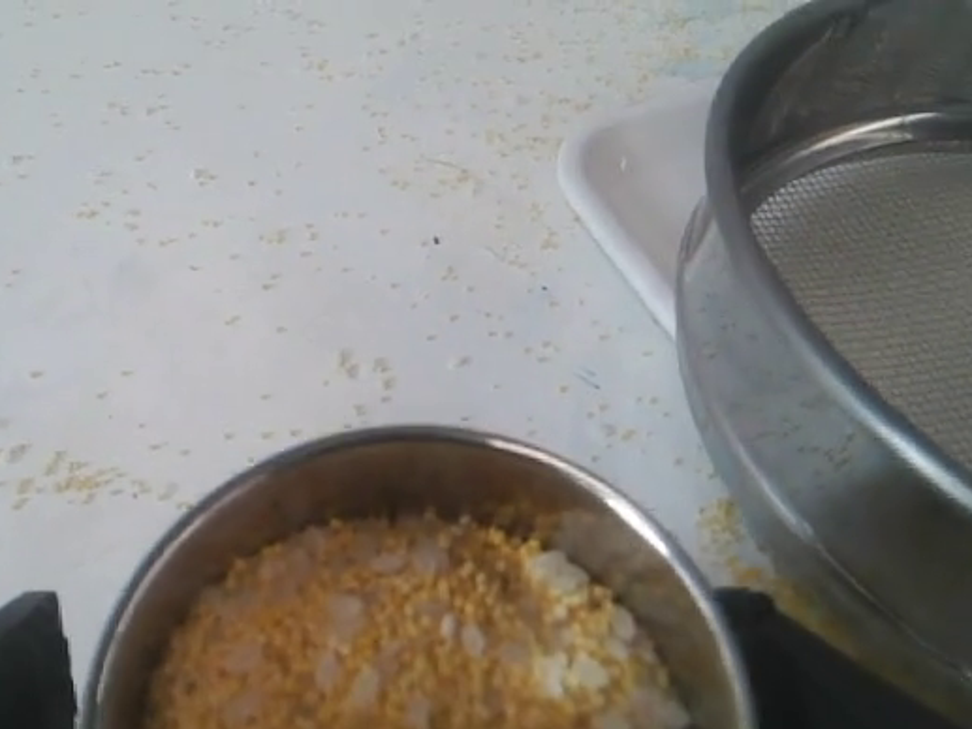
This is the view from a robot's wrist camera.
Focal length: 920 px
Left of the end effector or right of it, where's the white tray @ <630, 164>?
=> Right.
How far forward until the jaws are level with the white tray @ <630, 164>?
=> 17.9 centimeters.
